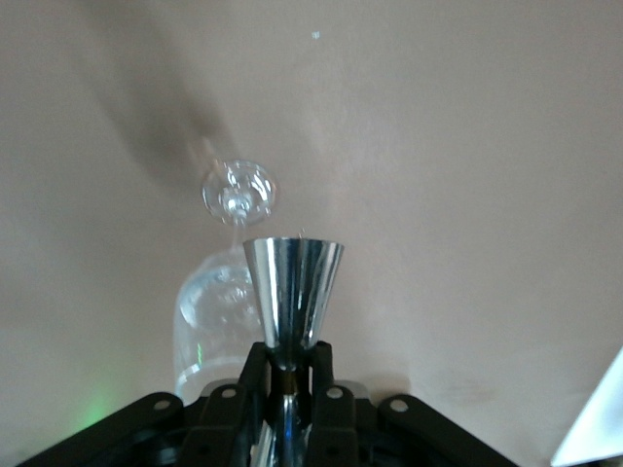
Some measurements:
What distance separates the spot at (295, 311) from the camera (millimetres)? About 135 millimetres from the camera.
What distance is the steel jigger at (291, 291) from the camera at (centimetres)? Roughly 13.3 centimetres.
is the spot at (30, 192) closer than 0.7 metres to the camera Yep.
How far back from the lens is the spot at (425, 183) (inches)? I'd say 14.7 inches.
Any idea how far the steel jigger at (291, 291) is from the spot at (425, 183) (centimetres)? It's about 27.8 centimetres.
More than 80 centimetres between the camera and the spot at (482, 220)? Nope.
